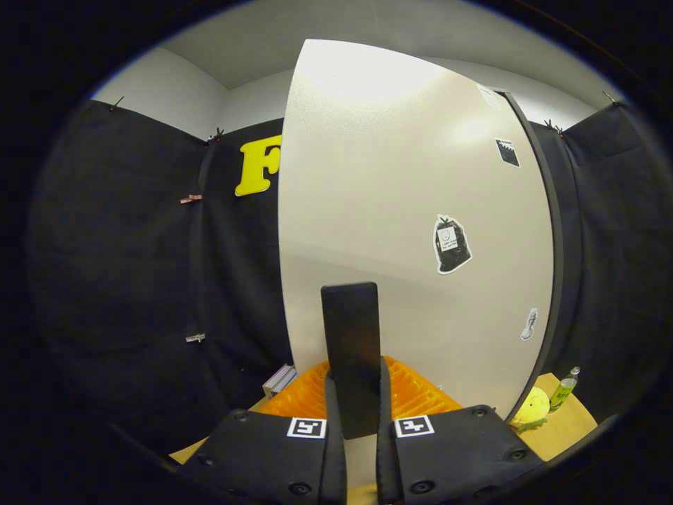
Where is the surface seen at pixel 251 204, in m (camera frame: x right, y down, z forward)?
(-0.367, -0.236, 0.922)

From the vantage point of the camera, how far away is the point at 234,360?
0.865 metres

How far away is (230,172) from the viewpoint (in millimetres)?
955

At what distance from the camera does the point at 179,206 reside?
0.885 metres

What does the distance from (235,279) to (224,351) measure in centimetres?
39.0

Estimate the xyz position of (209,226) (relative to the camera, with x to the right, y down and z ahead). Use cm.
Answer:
(-58.0, -13.7, 93.5)

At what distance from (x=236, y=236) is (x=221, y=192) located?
0.870 feet

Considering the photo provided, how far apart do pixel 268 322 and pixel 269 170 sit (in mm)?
738

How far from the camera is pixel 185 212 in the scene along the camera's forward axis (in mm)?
911

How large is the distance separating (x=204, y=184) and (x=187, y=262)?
0.446 m

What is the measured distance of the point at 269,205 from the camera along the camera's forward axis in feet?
2.969

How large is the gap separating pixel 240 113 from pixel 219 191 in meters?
0.570

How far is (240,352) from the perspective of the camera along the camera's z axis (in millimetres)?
867

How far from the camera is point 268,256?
2.934 ft

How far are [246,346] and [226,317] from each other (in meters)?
0.170

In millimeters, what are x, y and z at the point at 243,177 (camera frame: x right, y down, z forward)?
(-428, -392, 937)

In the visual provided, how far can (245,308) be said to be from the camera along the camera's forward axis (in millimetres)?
886

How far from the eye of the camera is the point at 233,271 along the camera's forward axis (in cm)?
90.5
